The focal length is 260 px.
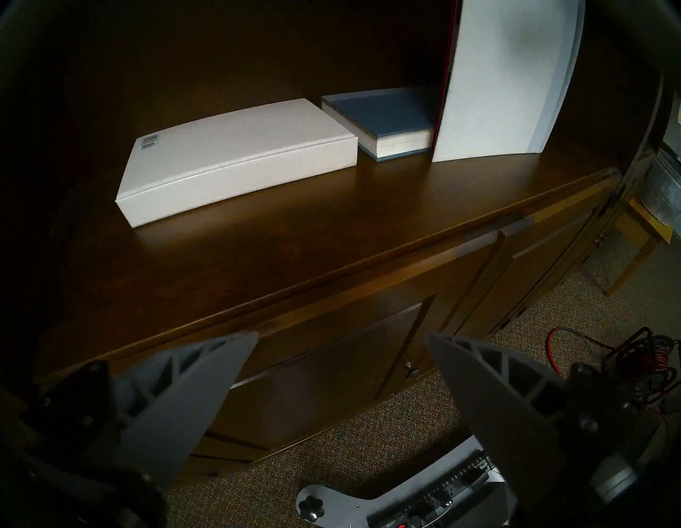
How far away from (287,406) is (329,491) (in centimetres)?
46.9

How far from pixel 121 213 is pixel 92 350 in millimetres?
154

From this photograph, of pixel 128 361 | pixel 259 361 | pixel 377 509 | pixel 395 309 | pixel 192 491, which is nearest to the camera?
pixel 128 361

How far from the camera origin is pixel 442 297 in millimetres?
279

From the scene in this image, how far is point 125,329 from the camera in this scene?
15.6 centimetres

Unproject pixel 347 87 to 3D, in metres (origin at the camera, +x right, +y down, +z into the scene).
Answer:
(0.012, -0.268, 0.365)

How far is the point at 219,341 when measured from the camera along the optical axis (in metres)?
0.091

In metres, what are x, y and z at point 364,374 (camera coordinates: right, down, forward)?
(0.039, 0.168, 0.387)

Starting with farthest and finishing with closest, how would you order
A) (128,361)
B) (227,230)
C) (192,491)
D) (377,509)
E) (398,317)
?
(192,491) > (377,509) > (398,317) > (227,230) > (128,361)

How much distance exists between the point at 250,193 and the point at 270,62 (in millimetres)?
196

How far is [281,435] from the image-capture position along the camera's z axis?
1.526 ft

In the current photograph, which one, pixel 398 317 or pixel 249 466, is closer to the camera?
pixel 398 317

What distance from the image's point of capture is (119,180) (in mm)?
277

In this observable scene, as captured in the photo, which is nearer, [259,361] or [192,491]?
[259,361]

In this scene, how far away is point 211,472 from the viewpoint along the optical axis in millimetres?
490

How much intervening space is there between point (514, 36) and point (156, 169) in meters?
0.376

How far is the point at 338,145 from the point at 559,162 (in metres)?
0.326

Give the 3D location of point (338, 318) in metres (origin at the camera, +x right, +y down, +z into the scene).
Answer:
(-0.001, 0.041, 0.199)

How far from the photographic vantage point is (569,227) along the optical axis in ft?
1.165

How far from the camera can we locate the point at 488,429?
2.59 inches

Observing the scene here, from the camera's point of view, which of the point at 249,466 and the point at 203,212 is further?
the point at 249,466

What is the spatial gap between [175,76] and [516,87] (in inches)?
15.45

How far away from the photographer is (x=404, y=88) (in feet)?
1.274
